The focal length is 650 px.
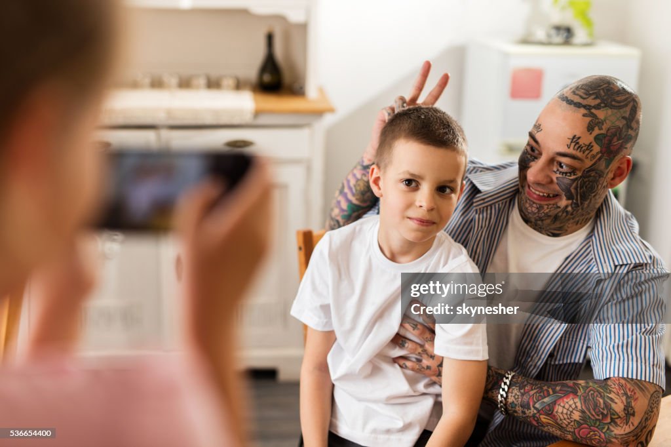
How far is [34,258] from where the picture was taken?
258 millimetres

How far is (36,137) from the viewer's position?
0.24m

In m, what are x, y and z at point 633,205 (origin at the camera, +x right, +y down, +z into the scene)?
(1.39, -0.08, 3.05)

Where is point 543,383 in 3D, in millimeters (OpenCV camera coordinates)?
(389, 298, 1219)

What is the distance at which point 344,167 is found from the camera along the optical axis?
3.08 m

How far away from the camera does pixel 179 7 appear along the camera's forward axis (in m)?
2.45

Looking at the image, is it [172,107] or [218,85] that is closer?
[172,107]

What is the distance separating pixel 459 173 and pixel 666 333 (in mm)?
2090

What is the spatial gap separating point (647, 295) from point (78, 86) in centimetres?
122

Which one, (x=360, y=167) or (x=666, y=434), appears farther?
(x=360, y=167)

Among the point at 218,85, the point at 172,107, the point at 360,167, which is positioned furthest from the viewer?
the point at 218,85

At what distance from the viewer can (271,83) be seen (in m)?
2.70

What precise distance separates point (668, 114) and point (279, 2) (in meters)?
1.67

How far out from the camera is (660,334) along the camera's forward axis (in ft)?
4.04

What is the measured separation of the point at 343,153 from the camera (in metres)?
3.07

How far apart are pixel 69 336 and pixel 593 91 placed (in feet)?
3.85

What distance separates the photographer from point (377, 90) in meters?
3.02

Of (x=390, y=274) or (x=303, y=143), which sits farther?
(x=303, y=143)

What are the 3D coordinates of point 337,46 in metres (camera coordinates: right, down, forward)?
(0.01, -0.80, 2.95)

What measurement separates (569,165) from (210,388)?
3.67 ft

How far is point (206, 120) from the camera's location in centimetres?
237

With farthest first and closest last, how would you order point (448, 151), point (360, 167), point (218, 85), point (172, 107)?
point (218, 85) → point (172, 107) → point (360, 167) → point (448, 151)

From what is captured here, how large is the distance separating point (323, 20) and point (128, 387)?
9.09 feet
